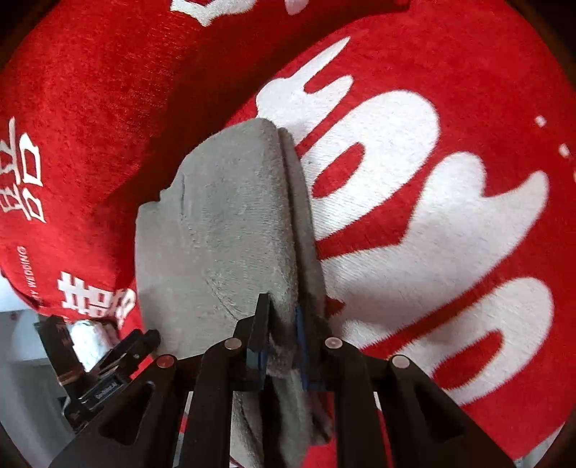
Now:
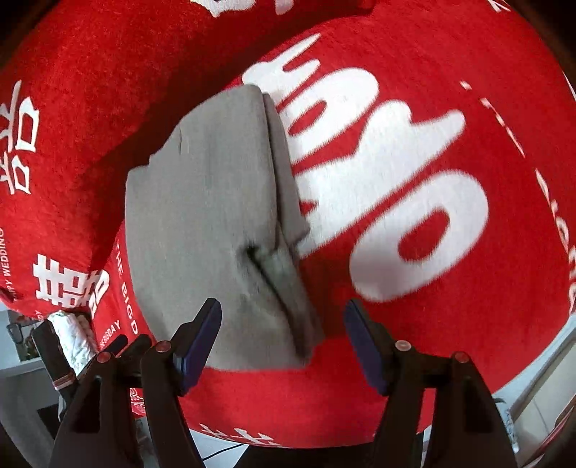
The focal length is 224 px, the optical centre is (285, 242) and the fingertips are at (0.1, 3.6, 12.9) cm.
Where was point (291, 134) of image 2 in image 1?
[315, 195]
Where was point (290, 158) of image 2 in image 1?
[315, 232]
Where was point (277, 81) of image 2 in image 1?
[297, 108]
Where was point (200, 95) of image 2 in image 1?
[204, 128]
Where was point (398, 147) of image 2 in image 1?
[463, 230]
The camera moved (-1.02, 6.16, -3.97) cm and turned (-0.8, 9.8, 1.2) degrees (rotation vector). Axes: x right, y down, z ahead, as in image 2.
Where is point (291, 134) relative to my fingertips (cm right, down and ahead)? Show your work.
Match in image 1: (315, 195)
Lens distortion: too large to triangulate
Depth by eye: about 18.0 cm
Right of the camera: about 0.5 cm
Down from the camera: about -9.5 cm
Offset = (right, down, depth) - fingertips = (0.5, -9.5, 18.0) - (0.1, 3.6, 12.9) = (0.4, -13.1, 5.1) cm
Would the fingertips close on that exact spot? no
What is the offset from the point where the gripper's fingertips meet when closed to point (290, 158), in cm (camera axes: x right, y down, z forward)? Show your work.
Match in image 1: (315, 232)
Lens distortion: small
Corrected for the turn = (315, 232) rotated by (0.8, -9.8, -1.2) degrees = (276, 229)
Disparity in y = 229 - 158 = 71 px
Pixels from centre = 229 - 242 = -13 px
Depth = (focal length * move down - pixels from centre * move ahead) / disparity = (224 * 6.16 - (-13) * (-3.97)) / 71 = (1379.84 - 51.61) / 71 = 1328.23 / 71 = 18.7 cm
Right of the camera: about 0.4 cm
Down from the camera: about -7.4 cm
Offset = (right, down, depth) - fingertips = (0.4, -7.4, 18.7) - (0.1, 3.6, 12.9) = (0.3, -11.0, 5.8) cm
Would the fingertips close on that exact spot? no
